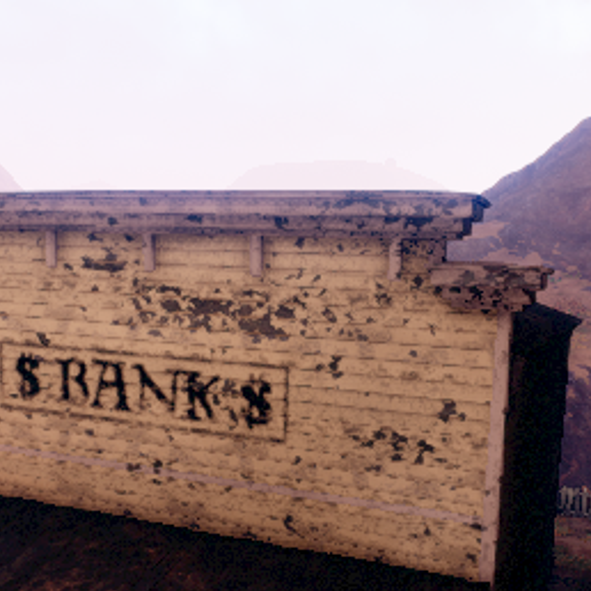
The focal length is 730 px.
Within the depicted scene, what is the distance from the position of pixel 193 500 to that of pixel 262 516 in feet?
3.61

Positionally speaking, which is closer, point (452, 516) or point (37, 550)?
point (452, 516)

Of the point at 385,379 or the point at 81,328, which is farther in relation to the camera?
the point at 81,328

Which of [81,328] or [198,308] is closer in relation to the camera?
[198,308]

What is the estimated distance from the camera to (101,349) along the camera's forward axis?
433 inches

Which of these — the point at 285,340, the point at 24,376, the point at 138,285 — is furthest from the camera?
the point at 24,376

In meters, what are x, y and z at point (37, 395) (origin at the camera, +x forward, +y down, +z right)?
(11.53, 1.60, -3.93)

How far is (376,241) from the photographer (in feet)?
30.2

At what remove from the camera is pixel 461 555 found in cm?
871

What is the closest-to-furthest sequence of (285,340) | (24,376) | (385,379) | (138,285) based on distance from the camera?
(385,379) → (285,340) → (138,285) → (24,376)

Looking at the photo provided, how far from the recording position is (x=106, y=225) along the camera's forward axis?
35.0 ft

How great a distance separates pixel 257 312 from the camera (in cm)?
990

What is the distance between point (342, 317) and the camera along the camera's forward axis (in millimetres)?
9387

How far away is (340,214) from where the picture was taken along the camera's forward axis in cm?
906

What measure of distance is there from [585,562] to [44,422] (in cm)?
1586

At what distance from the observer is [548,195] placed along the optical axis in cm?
5320

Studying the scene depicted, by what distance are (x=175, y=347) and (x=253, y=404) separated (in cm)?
143

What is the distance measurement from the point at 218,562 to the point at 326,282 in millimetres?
3961

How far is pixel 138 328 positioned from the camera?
35.2 feet

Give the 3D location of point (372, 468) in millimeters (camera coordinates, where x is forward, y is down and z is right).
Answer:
(9216, 2262, 1008)

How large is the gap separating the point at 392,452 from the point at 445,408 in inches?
35.6

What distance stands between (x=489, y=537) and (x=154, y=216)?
20.0 feet

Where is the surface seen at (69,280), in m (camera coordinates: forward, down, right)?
(11.23, -0.14, -3.28)
